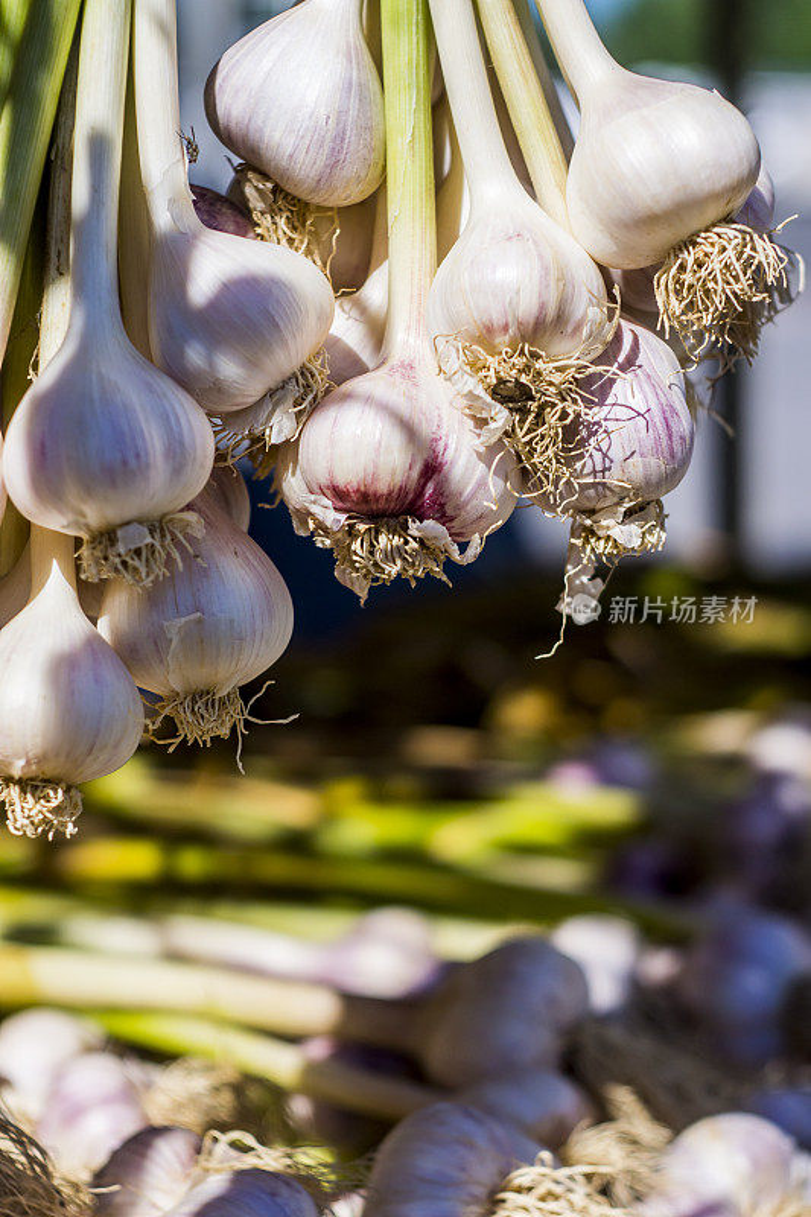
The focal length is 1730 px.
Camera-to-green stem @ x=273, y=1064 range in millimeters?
~623 millimetres

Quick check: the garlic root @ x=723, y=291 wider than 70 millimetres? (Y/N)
N

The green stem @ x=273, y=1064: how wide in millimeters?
~14 millimetres

